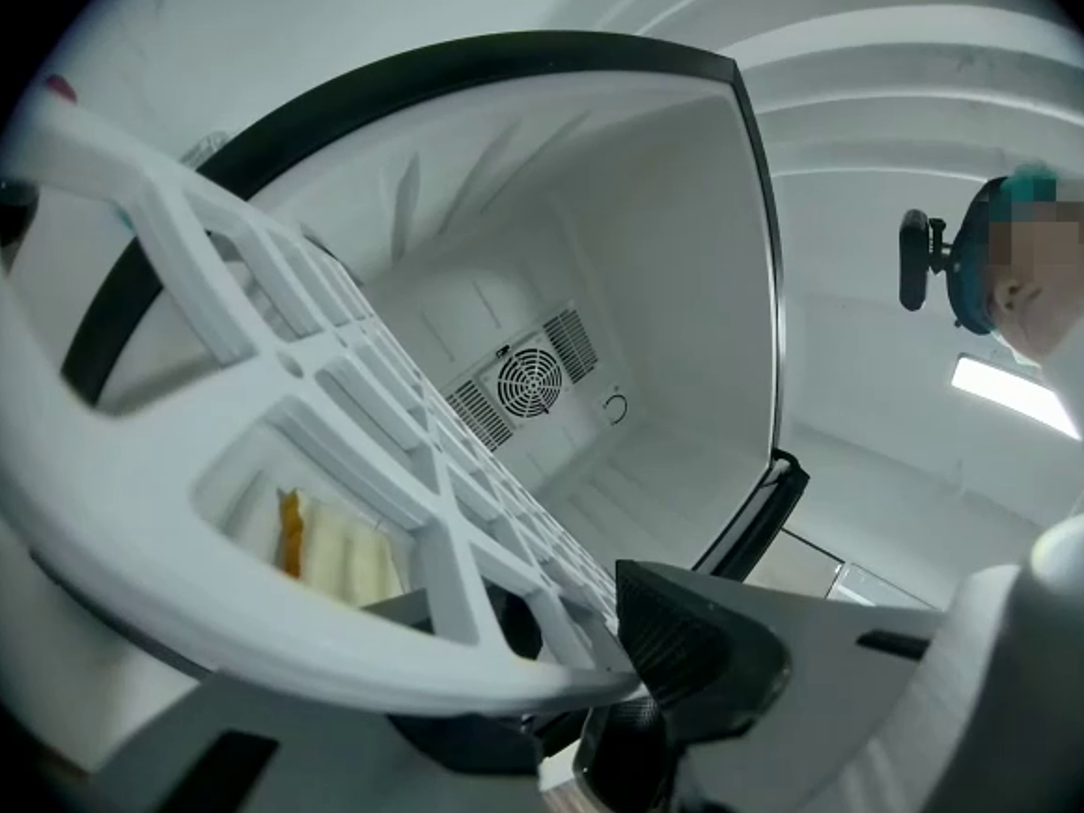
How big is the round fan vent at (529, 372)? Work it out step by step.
Physical size ≈ 8.2 cm
Edge pixels: (529, 347), (529, 416)
Apparent size = 416 - 347 = 69 px
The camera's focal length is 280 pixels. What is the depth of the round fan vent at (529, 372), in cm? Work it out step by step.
Distance = focal length × physical size / apparent size = 280 × 8.2 / 69 = 33.3 cm
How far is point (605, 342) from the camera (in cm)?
36.3
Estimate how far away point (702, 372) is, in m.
0.291
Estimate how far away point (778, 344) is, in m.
0.206
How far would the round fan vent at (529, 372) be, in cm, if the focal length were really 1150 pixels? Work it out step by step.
Distance = focal length × physical size / apparent size = 1150 × 8.2 / 69 = 136.7 cm
